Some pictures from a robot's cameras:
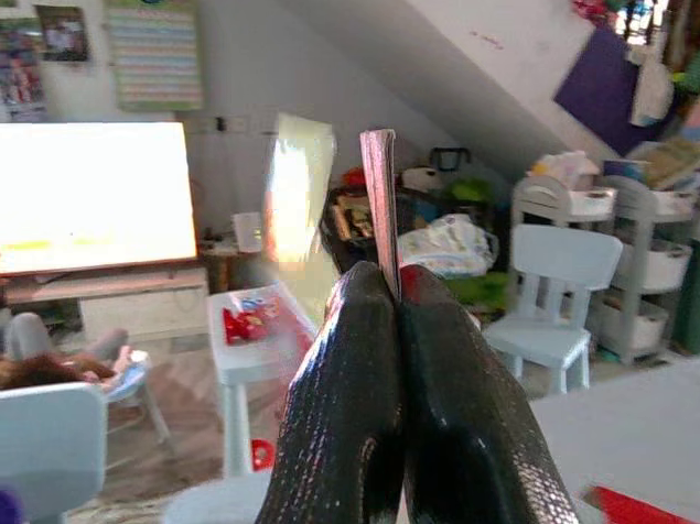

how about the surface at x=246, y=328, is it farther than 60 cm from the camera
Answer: Yes
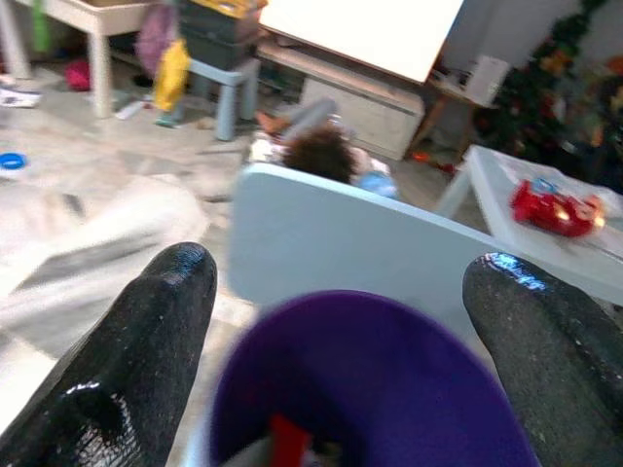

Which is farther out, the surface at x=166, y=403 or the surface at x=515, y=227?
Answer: The surface at x=515, y=227
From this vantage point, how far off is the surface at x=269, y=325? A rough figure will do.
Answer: Approx. 35 cm
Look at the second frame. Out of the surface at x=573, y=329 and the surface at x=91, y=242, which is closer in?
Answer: The surface at x=573, y=329
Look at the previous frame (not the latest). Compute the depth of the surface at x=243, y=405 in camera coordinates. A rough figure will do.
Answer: Approx. 104 cm
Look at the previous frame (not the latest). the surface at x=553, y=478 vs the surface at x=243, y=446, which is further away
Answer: The surface at x=243, y=446
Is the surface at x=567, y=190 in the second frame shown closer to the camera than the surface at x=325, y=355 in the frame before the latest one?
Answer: No
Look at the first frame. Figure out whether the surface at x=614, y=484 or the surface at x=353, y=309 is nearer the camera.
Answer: The surface at x=353, y=309
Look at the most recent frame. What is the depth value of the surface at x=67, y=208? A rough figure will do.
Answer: Approx. 114 cm
